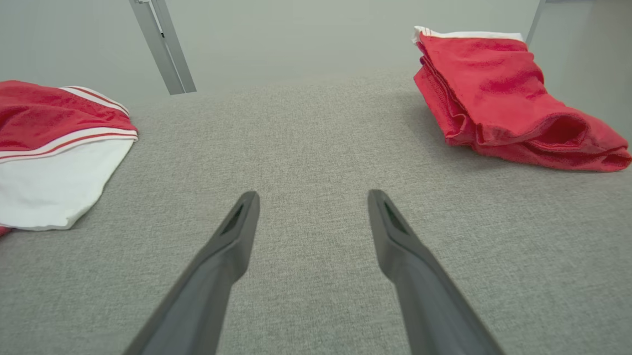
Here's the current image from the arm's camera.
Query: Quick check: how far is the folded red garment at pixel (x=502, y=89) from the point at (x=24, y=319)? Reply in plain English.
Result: Estimated: 16.2 in.
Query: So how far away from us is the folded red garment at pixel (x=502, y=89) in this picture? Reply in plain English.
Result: Looks like 10.2 in.
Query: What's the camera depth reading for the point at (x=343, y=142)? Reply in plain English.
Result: The depth is 10.4 in.
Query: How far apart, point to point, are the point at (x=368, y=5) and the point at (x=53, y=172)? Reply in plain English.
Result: Just about 28.3 in.
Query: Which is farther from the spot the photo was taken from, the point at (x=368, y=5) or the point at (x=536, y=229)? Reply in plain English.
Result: The point at (x=368, y=5) is further away.
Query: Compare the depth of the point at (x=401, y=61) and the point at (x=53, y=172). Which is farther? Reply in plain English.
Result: The point at (x=401, y=61) is farther.
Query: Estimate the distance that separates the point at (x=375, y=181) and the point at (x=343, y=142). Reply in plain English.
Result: It's about 2.3 in.
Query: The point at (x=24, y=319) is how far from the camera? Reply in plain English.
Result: Close to 5.9 in.
